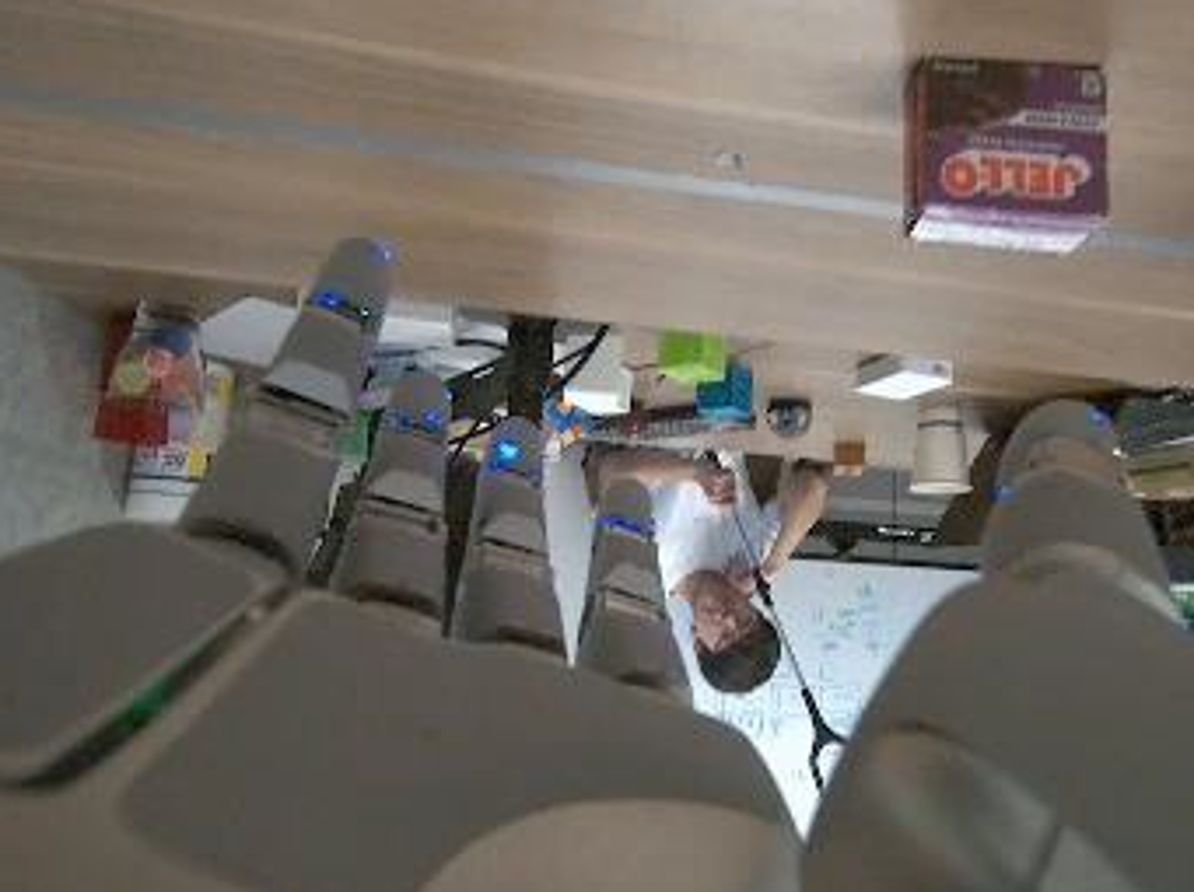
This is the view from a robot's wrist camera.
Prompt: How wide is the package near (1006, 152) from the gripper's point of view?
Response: Around 0.092 metres, I'd say.

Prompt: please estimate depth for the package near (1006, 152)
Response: The depth is 0.359 metres.

